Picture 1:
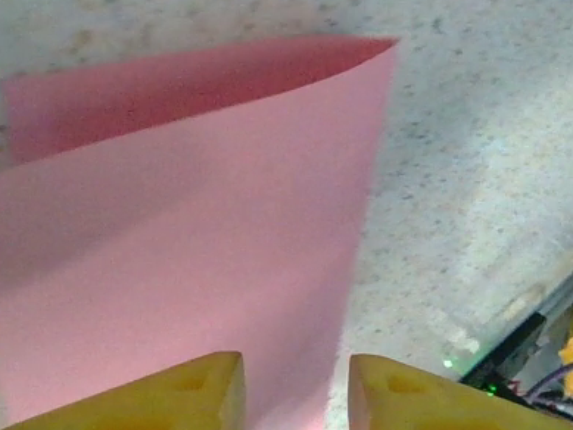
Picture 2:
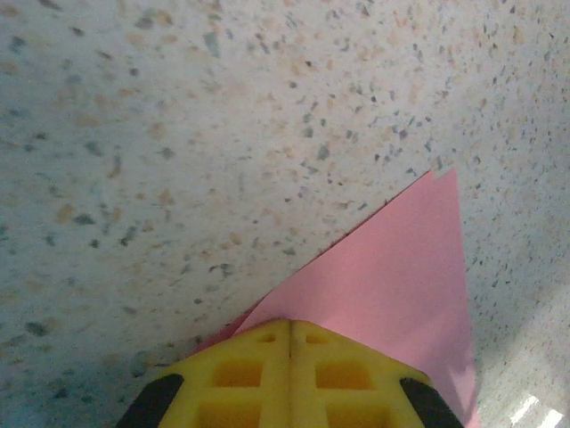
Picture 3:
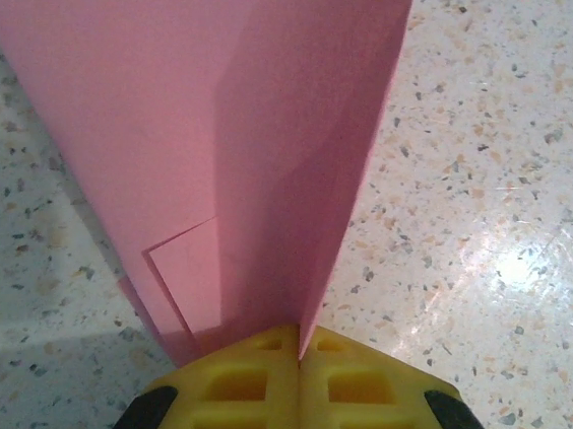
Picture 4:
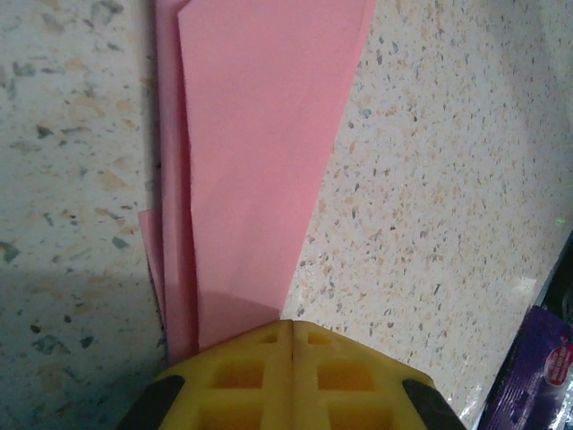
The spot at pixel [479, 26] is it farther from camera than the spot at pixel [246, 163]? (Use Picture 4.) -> yes
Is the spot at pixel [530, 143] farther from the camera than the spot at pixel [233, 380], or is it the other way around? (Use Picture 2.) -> spot at pixel [530, 143]
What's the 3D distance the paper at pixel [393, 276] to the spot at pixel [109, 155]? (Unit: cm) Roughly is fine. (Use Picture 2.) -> 9
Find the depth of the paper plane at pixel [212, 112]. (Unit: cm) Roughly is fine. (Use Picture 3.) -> 9
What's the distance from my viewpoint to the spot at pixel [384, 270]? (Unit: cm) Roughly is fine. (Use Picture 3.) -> 10
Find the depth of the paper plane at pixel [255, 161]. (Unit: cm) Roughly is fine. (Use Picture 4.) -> 8
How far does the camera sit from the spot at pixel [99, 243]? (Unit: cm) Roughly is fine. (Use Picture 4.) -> 6
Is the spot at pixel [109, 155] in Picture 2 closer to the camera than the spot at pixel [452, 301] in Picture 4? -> yes
